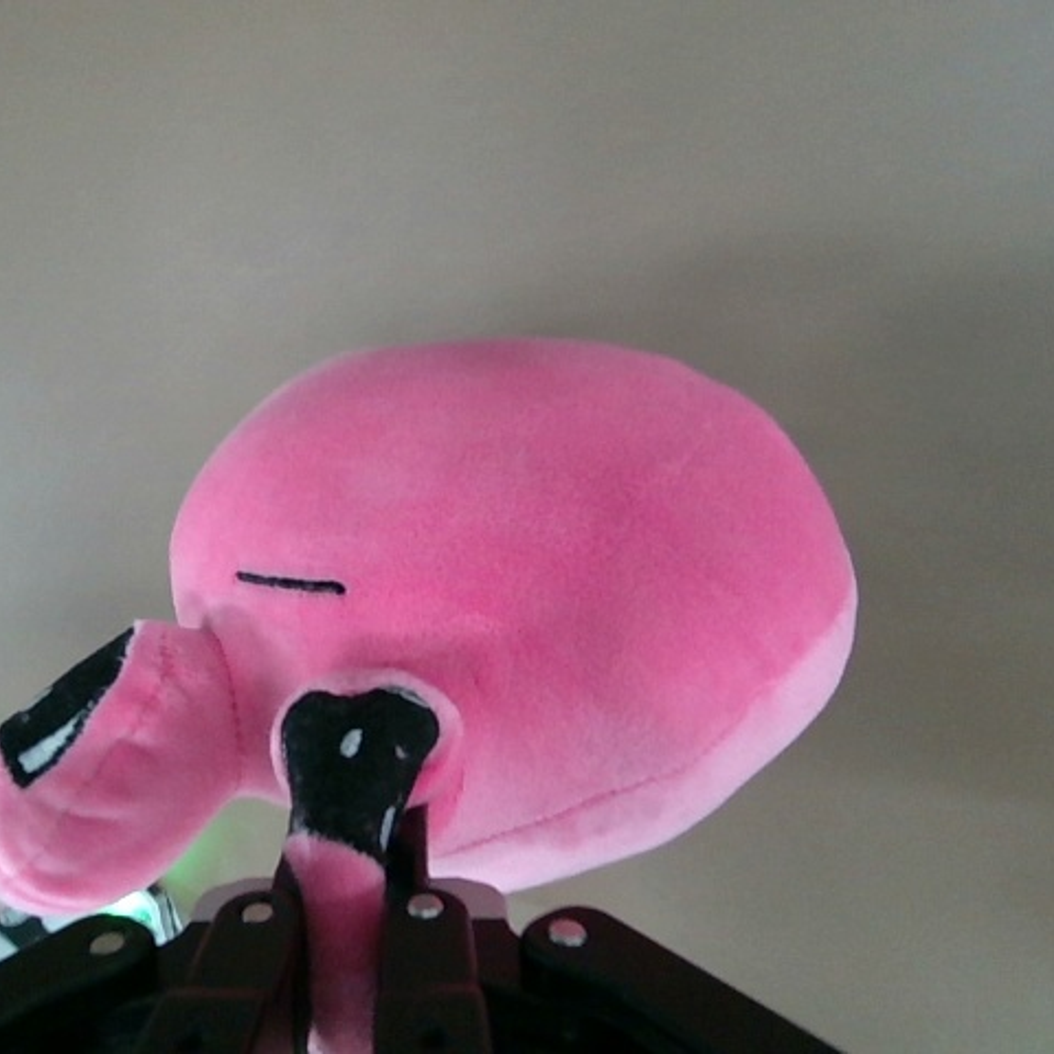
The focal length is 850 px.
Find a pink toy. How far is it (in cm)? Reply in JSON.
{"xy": [552, 543], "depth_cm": 22.1}
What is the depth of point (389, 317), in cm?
57.0
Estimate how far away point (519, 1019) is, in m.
0.106
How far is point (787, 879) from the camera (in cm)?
57.8
